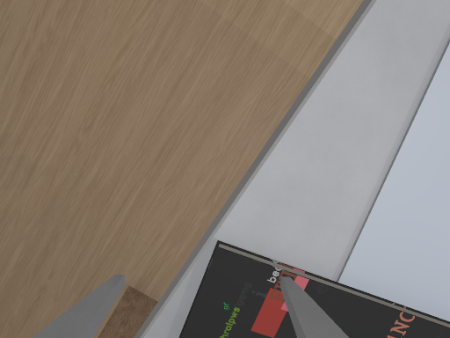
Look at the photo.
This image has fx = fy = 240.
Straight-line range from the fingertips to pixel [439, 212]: 0.165 meters.
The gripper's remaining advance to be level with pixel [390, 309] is 0.037 meters.
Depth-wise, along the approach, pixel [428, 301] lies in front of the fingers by 0.047 meters.
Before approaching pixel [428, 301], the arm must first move 0.161 meters to the right and 0.049 meters down.
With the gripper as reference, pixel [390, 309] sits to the right.
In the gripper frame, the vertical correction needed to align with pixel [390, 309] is 0.048 meters down.
